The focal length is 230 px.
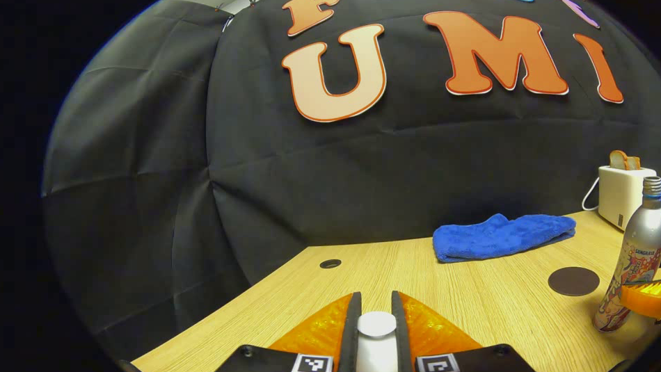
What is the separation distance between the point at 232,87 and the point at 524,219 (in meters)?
1.030

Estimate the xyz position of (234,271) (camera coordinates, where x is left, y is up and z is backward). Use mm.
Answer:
(346, -321, -674)

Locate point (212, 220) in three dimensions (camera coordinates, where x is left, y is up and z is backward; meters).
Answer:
(0.397, -0.119, -0.661)

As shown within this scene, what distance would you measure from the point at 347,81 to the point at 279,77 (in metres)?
0.236

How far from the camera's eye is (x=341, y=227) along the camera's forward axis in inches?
26.35

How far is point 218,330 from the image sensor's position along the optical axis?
0.870 ft

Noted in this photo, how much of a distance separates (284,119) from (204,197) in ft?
1.234

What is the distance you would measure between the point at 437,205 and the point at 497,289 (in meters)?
0.325

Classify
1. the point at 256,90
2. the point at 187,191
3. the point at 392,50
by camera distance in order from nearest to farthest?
the point at 392,50
the point at 187,191
the point at 256,90

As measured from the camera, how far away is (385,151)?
1.859ft

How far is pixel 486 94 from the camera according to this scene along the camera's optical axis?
40.9cm

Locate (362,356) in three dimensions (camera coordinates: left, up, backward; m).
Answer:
(-0.010, -0.087, -0.072)

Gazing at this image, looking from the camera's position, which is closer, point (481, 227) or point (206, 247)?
point (481, 227)

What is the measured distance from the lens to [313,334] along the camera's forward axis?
0.085 meters

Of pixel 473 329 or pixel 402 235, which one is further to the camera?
pixel 402 235

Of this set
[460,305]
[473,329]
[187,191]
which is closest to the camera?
[473,329]

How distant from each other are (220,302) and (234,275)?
130 mm

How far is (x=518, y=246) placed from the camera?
32.1cm

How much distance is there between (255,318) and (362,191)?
0.453 meters

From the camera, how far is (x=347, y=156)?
61.1cm

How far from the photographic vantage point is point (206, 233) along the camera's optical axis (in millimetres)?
622

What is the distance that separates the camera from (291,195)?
0.694m

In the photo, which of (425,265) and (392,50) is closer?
(425,265)
